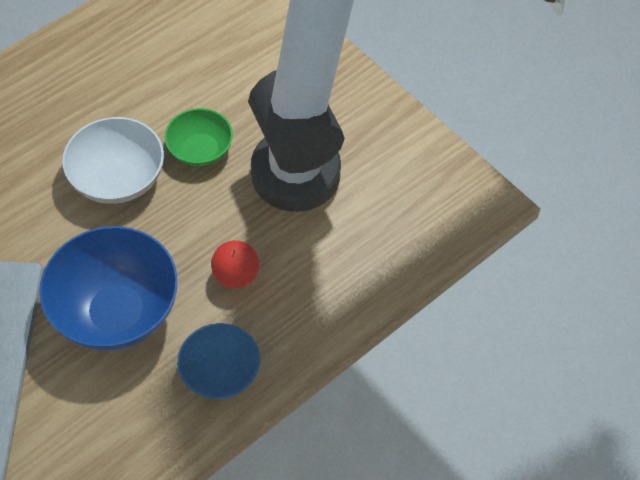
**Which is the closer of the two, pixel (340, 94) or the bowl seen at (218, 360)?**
Going with the bowl seen at (218, 360).

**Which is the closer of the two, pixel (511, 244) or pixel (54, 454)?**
Going with pixel (54, 454).

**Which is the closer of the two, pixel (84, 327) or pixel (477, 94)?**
Going with pixel (84, 327).

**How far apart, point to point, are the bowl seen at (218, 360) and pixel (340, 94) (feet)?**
About 1.5 ft.

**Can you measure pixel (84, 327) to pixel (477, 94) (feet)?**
I get 4.8 ft.

